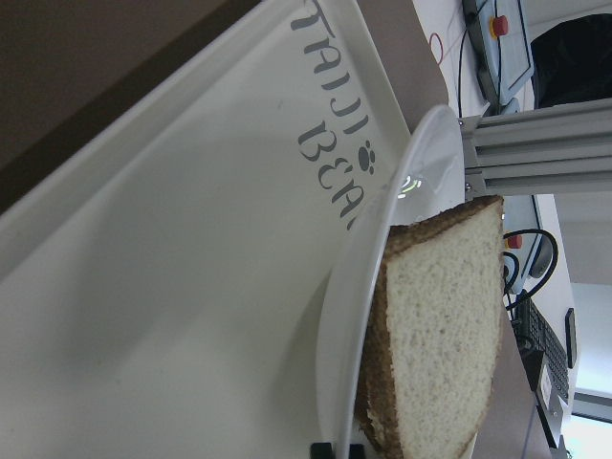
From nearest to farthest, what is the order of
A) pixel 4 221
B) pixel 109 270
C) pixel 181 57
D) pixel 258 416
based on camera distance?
pixel 4 221 → pixel 109 270 → pixel 181 57 → pixel 258 416

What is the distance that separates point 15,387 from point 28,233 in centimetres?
4.6

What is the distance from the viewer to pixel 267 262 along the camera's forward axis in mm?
206

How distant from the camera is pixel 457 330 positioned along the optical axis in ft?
0.595

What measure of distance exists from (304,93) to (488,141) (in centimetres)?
19.9

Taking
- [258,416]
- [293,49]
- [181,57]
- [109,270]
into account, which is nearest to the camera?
[109,270]

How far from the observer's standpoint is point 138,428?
0.519 feet

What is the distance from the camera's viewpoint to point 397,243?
157 millimetres

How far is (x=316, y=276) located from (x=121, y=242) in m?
0.107

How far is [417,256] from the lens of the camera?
0.521 ft

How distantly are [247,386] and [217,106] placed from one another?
0.402 feet

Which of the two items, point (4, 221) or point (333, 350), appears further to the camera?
point (333, 350)

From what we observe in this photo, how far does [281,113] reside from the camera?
0.216 m

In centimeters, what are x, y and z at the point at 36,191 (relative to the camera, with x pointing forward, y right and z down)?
(13.7, -8.3, -1.2)

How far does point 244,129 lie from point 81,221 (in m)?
0.081

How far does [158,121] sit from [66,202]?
0.149 feet

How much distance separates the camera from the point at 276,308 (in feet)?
0.692

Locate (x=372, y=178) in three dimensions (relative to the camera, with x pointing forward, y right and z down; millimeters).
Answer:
(276, 41, -33)

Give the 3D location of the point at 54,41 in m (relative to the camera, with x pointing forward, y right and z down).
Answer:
(0.140, -0.080, -0.060)

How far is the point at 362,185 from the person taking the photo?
0.878 feet

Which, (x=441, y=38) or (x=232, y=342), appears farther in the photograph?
(x=441, y=38)

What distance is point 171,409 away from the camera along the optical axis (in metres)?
0.168

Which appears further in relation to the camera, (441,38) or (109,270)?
(441,38)
